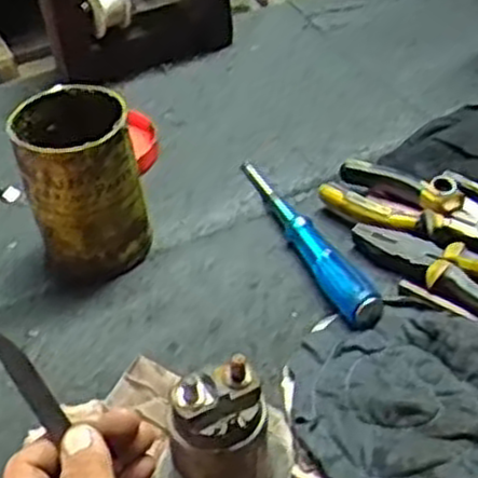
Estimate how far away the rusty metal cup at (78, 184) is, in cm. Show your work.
Edges: (58, 84), (113, 278)
Real size ≈ 13.9 cm
Size in the image = √((113 - 58)² + (278 - 84)²) = 202 px
Focal length ≈ 830 px
Distance = focal length × real size / size in the image = 830 × 13.9 / 202 = 57.1 cm
